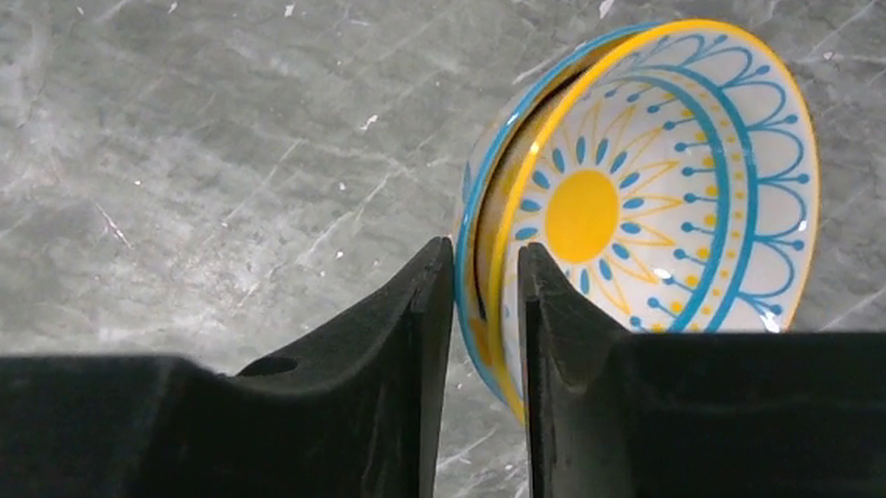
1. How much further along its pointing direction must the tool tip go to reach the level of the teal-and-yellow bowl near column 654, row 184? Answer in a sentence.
The along-axis distance from the fingertips to the teal-and-yellow bowl near column 654, row 184 works out to 4.4 centimeters.
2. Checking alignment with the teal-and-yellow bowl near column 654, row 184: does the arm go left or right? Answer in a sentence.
The teal-and-yellow bowl near column 654, row 184 is positioned to the gripper's right.
